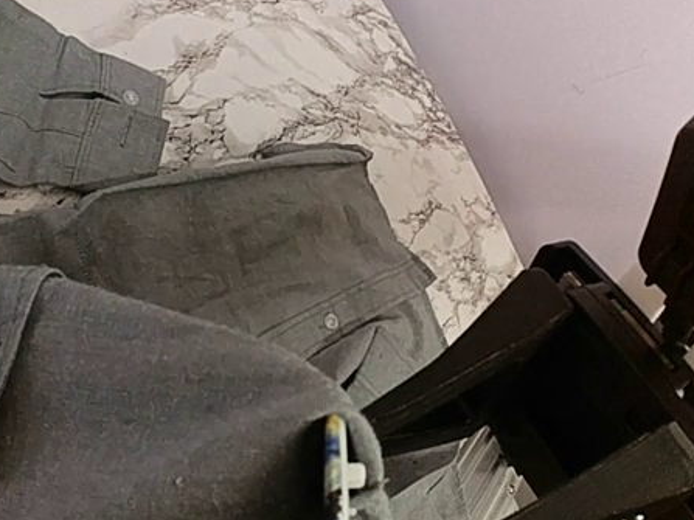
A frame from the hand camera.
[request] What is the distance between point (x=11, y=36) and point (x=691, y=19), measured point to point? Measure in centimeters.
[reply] Approx. 73 cm
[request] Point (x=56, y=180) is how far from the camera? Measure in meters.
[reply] Approx. 0.26 m
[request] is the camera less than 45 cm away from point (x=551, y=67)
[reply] Nope
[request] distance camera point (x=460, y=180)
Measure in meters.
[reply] Approx. 0.66 m
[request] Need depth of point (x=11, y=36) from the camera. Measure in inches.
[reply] Approx. 10 in
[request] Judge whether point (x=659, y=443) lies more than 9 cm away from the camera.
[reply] Yep
